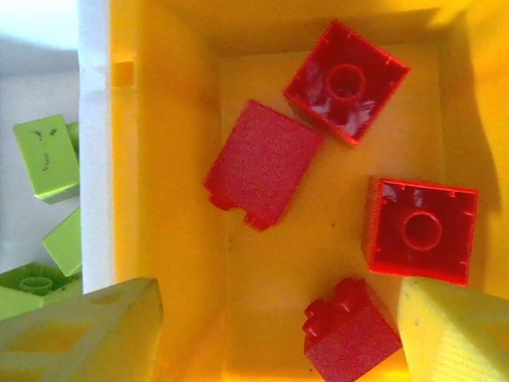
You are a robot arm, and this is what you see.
### Say left or right: where is the white container at (x=29, y=29) relative to the gripper in the picture?
left

### Considering only the image's vertical axis, to reach the long lime green brick at (x=43, y=138), which way does the white container at (x=29, y=29) need to move?
down

### Imagine someone sliding the long lime green brick at (x=43, y=138) over to the yellow container at (x=215, y=24). Right or left, in the image?
right

### Down or up in the picture: which way must the yellow container at (x=215, y=24) go to end up at the long lime green brick at (x=43, y=138)?
down

### Advancing 5 centimeters: do the gripper fingertips stop short of the yellow container at (x=215, y=24)?
yes

